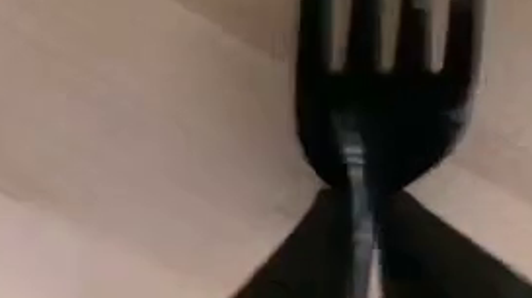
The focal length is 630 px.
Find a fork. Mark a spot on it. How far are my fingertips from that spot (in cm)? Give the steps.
Where the fingertips would meet: pixel (371, 213), depth ≈ 10.9 cm
Fork: pixel (382, 117), depth ≈ 8.6 cm
Ahead = object depth − fingertip depth = 8.6 − 10.9 = -2.3 cm
Right of the fingertips ≈ -0.1 cm
Down from the fingertips ≈ -1.7 cm
Distance = √(ahead² + right² + down²) = √((-2.3)² + (-0.1)² + (-1.7)²) = 2.9 cm
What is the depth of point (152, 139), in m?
0.09
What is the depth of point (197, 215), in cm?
10.0
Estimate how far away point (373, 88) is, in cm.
8.3
